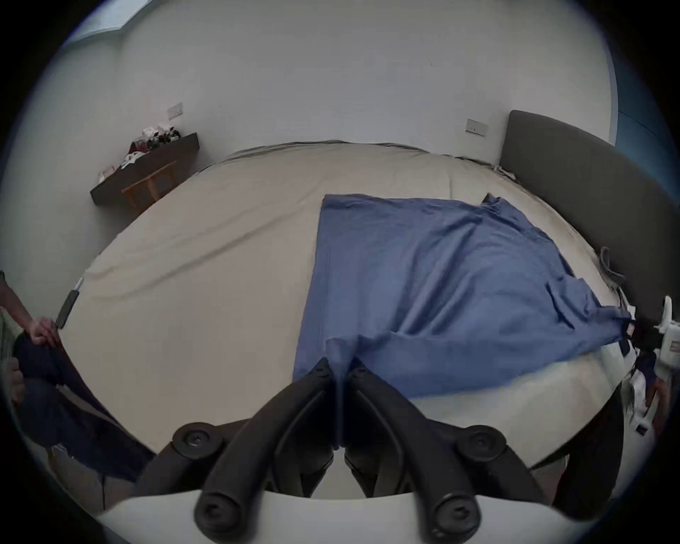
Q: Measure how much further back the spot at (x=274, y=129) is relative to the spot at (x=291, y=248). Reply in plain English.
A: Just about 74.0 cm.
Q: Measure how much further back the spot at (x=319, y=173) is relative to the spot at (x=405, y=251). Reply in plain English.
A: Just about 34.2 cm.
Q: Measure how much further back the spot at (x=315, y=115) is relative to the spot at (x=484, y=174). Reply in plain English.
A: Just about 19.2 cm.
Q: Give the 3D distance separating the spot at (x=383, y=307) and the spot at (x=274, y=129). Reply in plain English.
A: I'd say 139.2 cm.
